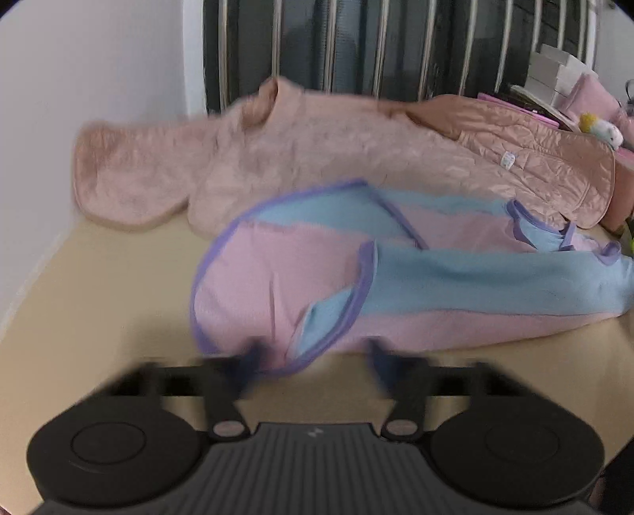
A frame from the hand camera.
- camera range to the spot at (327, 35) (mm): 568
- the spot at (185, 161) camera range (mm): 385
- the spot at (538, 367) depth (from camera) (mm): 165
- the spot at (472, 382) z distance from camera (mm): 77
